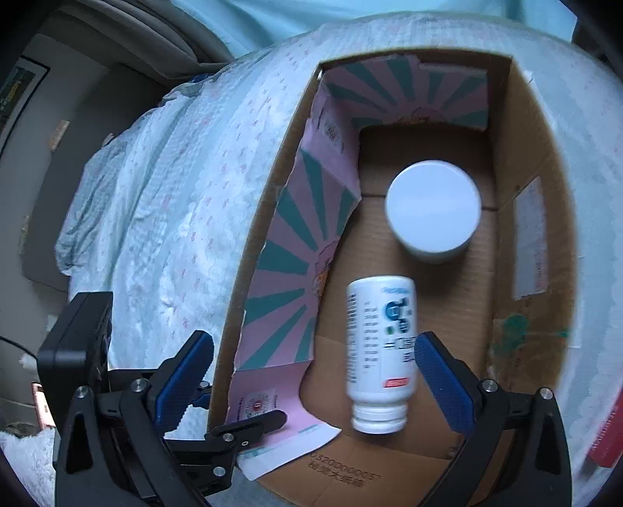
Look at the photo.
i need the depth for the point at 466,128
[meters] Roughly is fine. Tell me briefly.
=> The camera is 0.16 m from the point at 466,128.
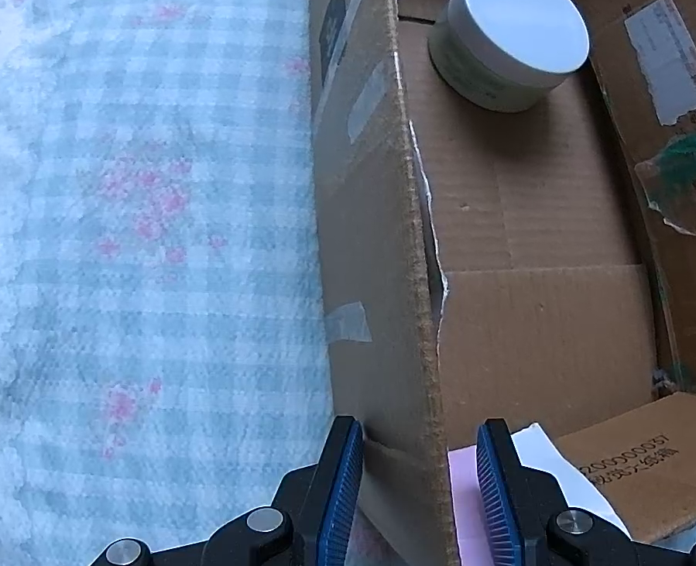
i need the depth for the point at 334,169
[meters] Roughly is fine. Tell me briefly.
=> The camera is 0.14 m from the point at 334,169.
